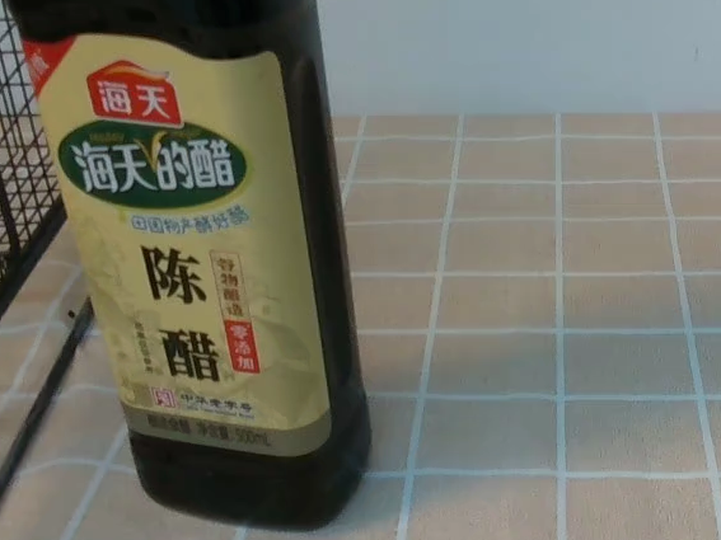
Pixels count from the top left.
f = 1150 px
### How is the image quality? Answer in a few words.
Slightly soft and a bit grainy.

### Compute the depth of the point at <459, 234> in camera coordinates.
47.9 centimetres

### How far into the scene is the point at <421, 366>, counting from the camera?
40.7 centimetres

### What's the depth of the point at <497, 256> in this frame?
46.2 centimetres

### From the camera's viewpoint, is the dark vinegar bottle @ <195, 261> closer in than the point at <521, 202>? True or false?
True

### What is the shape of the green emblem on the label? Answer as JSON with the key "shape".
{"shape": "oval"}

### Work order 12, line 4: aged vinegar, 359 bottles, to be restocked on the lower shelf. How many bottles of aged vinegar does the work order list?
The work order lists 359 bottles of aged vinegar.

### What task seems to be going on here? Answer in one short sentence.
No clear action is visible, but the camera may be approaching the bottle to pick it up.

